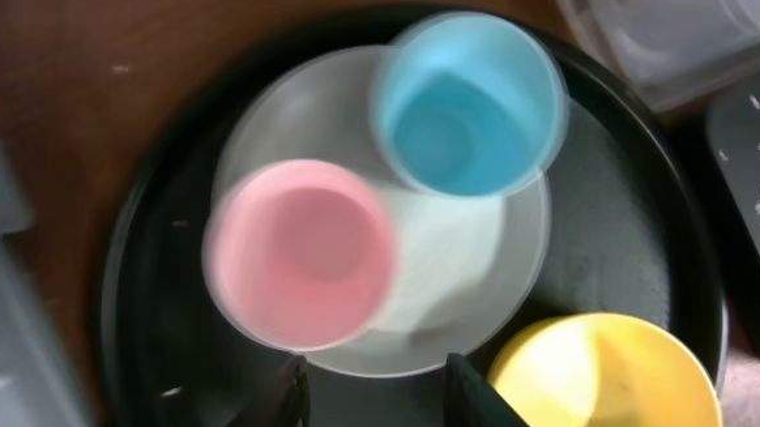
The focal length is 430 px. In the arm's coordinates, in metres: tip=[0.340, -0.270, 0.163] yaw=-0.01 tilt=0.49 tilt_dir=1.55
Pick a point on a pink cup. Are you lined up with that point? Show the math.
Pink cup: pixel (298, 238)
Going straight down, the gripper lands at: (376, 314)
Offset right in the image ≈ -0.047 m
Offset up in the image ≈ 0.033 m
Image right, in the arm's axes = (cos(yaw), sin(yaw)) = (cos(-0.01), sin(-0.01)) = (1.000, -0.010)
Image up, in the arm's axes = (-sin(yaw), cos(yaw)) = (0.010, 1.000)
Move = offset right × image right + offset up × image up = -0.047 × (1.000, -0.010) + 0.033 × (0.010, 1.000) = (-0.047, 0.033) m
New position = tip + move = (0.340, -0.270) + (-0.047, 0.033) = (0.293, -0.237) m
Length of the move = √((-0.047)² + 0.033²) = 0.057 m
Lined up (within 0.02 m)? 0.057 ≥ 0.02, so no
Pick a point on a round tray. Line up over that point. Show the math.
Round tray: pixel (630, 261)
Going straight down, the gripper lands at: (376, 314)
Offset right in the image ≈ 0.157 m
Offset up in the image ≈ 0.020 m
Image right, in the arm's axes = (cos(yaw), sin(yaw)) = (cos(-0.01), sin(-0.01)) = (1.000, -0.010)
Image up, in the arm's axes = (-sin(yaw), cos(yaw)) = (0.010, 1.000)
Move = offset right × image right + offset up × image up = 0.157 × (1.000, -0.010) + 0.020 × (0.010, 1.000) = (0.157, 0.018) m
New position = tip + move = (0.340, -0.270) + (0.157, 0.018) = (0.497, -0.252) m
Length of the move = √(0.157² + 0.018²) = 0.158 m
Lined up before moving (within 0.02 m)? 0.158 ≥ 0.02, so no
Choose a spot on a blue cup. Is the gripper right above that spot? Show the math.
Blue cup: pixel (470, 94)
Going straight down, the gripper lands at: (376, 314)
Offset right in the image ≈ 0.049 m
Offset up in the image ≈ 0.108 m
Image right, in the arm's axes = (cos(yaw), sin(yaw)) = (cos(-0.01), sin(-0.01)) = (1.000, -0.010)
Image up, in the arm's axes = (-sin(yaw), cos(yaw)) = (0.010, 1.000)
Move = offset right × image right + offset up × image up = 0.049 × (1.000, -0.010) + 0.108 × (0.010, 1.000) = (0.050, 0.108) m
New position = tip + move = (0.340, -0.270) + (0.050, 0.108) = (0.390, -0.162) m
Length of the move = √(0.050² + 0.108²) = 0.119 m
Lined up (within 0.02 m)? 0.119 ≥ 0.02, so no
